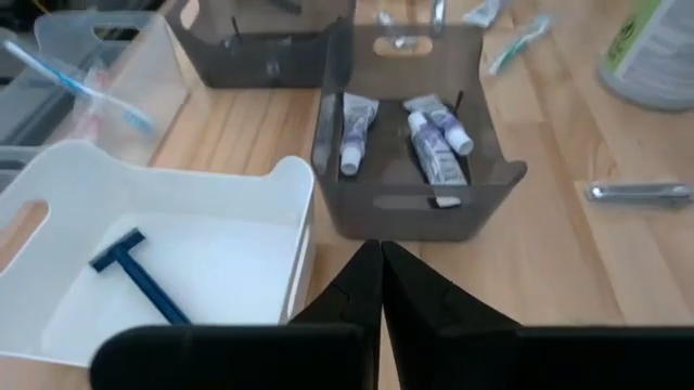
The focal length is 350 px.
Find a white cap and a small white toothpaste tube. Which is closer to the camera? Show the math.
White cap: at (350, 161), depth ≈ 30.0 cm
Small white toothpaste tube: at (360, 106), depth ≈ 34.7 cm
Depths: 30.0 < 34.7
Answer: white cap
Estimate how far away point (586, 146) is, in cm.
33.5
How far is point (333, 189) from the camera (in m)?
0.23
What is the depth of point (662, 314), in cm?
24.0
